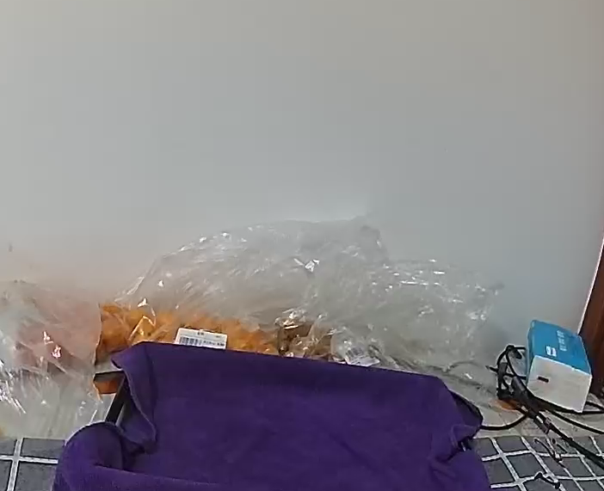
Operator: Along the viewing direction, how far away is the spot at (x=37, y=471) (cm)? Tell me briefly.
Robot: I'd estimate 35.6 cm.
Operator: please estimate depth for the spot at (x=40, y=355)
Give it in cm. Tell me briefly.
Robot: Close to 45.2 cm.
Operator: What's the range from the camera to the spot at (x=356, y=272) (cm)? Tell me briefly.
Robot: It's 65.0 cm away.
